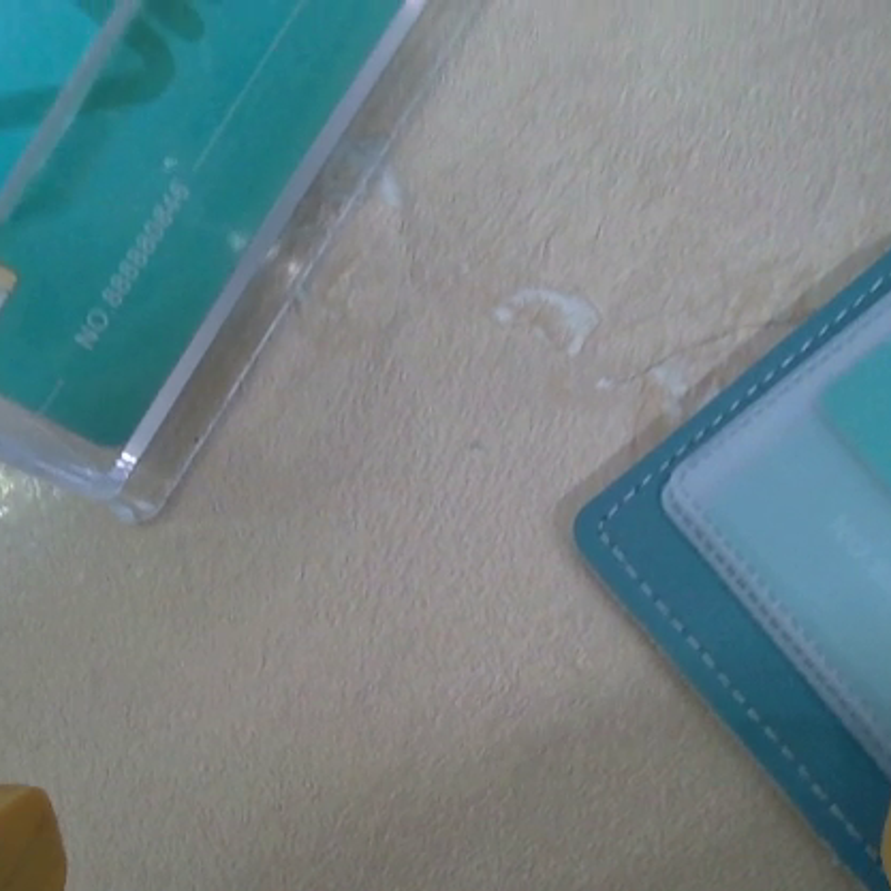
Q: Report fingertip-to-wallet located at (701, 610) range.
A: 4.1 cm.
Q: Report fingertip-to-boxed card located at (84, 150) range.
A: 9.8 cm.
